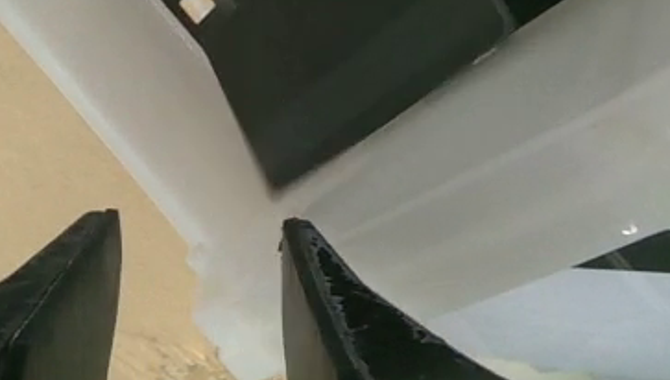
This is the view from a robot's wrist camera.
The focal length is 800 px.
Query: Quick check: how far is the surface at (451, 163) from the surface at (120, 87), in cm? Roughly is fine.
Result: 11 cm
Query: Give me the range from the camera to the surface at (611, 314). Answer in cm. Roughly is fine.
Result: 22 cm
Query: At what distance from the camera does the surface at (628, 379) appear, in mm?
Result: 228 mm
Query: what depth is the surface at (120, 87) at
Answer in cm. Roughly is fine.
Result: 22 cm
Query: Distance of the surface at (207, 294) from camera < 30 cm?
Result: yep
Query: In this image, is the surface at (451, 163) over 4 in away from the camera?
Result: yep
